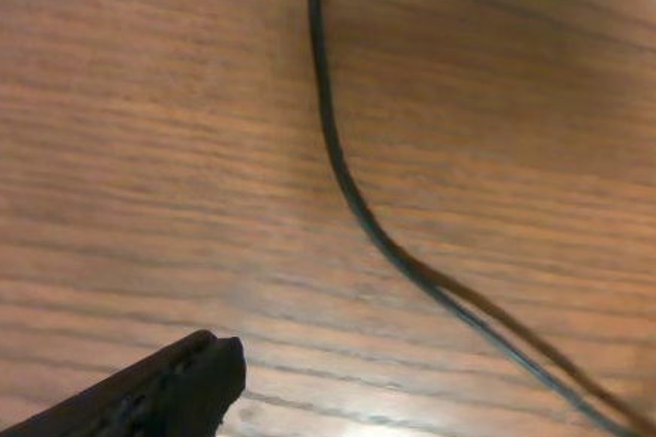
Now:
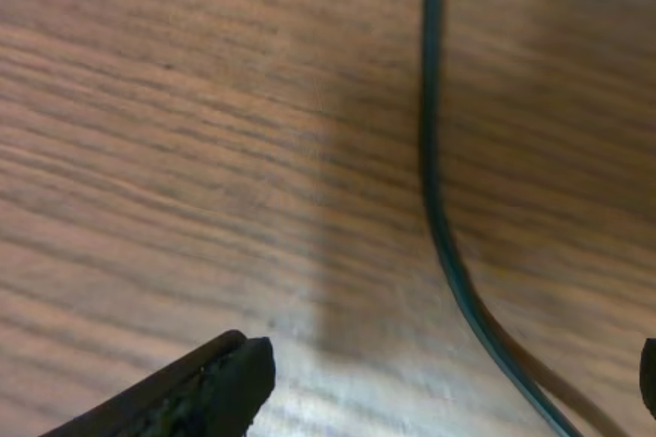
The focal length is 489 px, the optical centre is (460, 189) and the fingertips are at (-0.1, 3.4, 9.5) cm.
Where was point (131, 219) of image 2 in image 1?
[116, 213]
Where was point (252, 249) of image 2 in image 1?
[215, 222]
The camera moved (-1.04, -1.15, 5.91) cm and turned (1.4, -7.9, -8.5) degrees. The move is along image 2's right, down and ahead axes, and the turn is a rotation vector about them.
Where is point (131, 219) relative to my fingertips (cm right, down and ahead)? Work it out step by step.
Match in image 1: (116, 213)
Lens distortion: small
Corrected for the turn = (116, 213) rotated by (-1.4, 7.9, 8.5) degrees = (208, 180)
Shift in x = 208 - 131 = 77 px
Pixels from centre = 208 - 460 = -252 px
Depth = (focal length * move right - pixels from centre * move ahead) / shift = (489 * (-1.04) - (-252) * 5.91) / 77 = (-508.56 - (-1489.32)) / 77 = 980.76 / 77 = 12.7 cm
Right of the camera ~ -8.7 cm
Down from the camera ~ 0.8 cm
From the fingertips = (right, down, depth) - fingertips = (-8.7, 0.8, 12.7) - (-0.1, 3.4, 9.5) = (-8.6, -2.6, 3.2) cm
If I closed now, would that point be between the fingertips? no
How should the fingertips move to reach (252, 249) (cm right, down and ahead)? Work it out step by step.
Match in image 1: (215, 222)
Lens distortion: small
Corrected for the turn = (215, 222) rotated by (-1.4, 7.9, 8.5) degrees = (291, 202)
Shift in y = 202 - 249 = -47 px
Pixels from centre = 202 - 189 = 13 px
Depth = (focal length * move down - pixels from centre * move ahead) / shift = (489 * (-1.15) - 13 * 5.91) / (-47) = (-562.35 - 76.83) / (-47) = -639.18 / (-47) = 13.6 cm
Right of the camera = (x - centre x) * depth / focal length = (252 - 460) * 13.6 / 489 = -5.8 cm
Down from the camera = (y - centre y) * depth / focal length = (249 - 189) * 13.6 / 489 = 1.7 cm
From the fingertips = (right, down, depth) - fingertips = (-5.8, 1.7, 13.6) - (-0.1, 3.4, 9.5) = (-5.7, -1.7, 4.1) cm
If I closed now, would that point be between the fingertips? no
